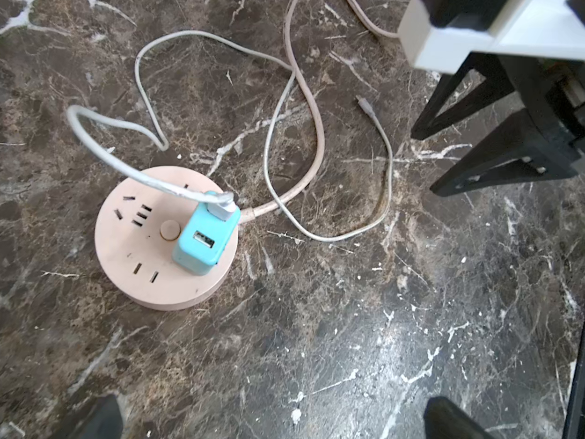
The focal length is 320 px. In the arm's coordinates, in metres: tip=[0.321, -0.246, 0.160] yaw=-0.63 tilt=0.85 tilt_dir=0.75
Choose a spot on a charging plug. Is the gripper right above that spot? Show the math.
Charging plug: pixel (206, 235)
Where the gripper would land: (228, 381)
Error right in the picture: about -0.024 m
Error up in the picture: about 0.078 m
Picture right, in the arm's axes = (cos(yaw), sin(yaw)) = (cos(-0.63), sin(-0.63)) = (0.808, -0.589)
Picture up, in the arm's axes = (-sin(yaw), cos(yaw)) = (0.589, 0.808)
Move = error right * picture right + error up * picture up = -0.024 * (0.808, -0.589) + 0.078 * (0.589, 0.808) = (0.027, 0.077) m
Goal = tip + move = (0.321, -0.246) + (0.027, 0.077) = (0.348, -0.169) m
Distance to move = sqrt(0.027^2 + 0.077^2) = 0.082 m
Lined up (within 0.02 m)? 0.082 >= 0.02, so no
